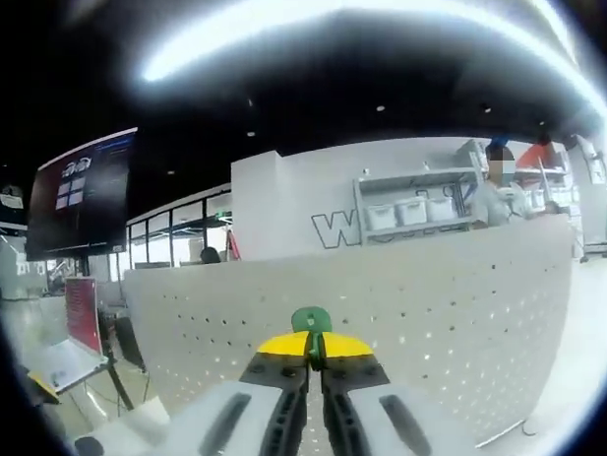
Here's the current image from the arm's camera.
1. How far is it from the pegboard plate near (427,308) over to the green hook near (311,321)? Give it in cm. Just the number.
11.1
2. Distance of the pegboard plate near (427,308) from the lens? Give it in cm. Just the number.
15.2
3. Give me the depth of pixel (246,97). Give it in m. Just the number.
1.872
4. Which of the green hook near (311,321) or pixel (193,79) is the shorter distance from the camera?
green hook near (311,321)
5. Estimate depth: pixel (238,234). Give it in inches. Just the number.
108.4
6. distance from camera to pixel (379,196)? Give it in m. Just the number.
2.498
